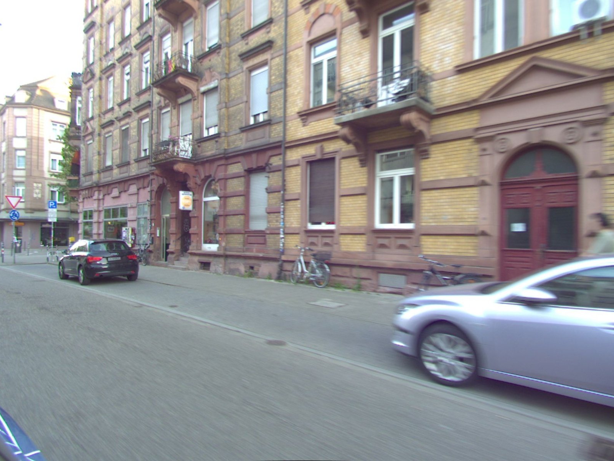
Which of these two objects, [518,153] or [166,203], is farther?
[166,203]

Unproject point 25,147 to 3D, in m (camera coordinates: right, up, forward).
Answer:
(-31.05, 8.87, 42.11)

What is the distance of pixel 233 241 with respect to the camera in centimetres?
1449

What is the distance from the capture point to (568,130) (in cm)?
734

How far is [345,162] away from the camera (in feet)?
36.0

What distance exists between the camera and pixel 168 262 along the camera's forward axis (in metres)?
17.3

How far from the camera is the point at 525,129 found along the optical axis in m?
7.88

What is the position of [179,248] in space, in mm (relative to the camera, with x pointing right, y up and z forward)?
(-5751, -799, 17293)

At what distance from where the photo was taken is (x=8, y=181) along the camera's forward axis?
41.9m

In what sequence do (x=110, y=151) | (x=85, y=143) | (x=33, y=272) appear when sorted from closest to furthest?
(x=33, y=272)
(x=110, y=151)
(x=85, y=143)

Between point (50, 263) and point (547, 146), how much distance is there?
932 inches

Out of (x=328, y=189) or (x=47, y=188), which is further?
(x=47, y=188)

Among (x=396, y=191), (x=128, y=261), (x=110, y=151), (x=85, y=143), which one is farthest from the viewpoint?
(x=85, y=143)

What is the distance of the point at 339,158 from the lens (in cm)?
1110

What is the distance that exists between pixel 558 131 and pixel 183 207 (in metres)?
13.0

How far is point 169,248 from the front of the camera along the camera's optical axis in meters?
19.1

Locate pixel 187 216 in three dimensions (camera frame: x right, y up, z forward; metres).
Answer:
(-5.50, 0.64, 17.60)

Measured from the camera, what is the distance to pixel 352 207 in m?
10.8

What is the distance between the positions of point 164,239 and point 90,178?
9475 mm

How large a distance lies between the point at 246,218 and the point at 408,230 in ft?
21.7

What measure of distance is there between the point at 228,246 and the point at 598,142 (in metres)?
11.5

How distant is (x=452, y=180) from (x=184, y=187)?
12463 mm
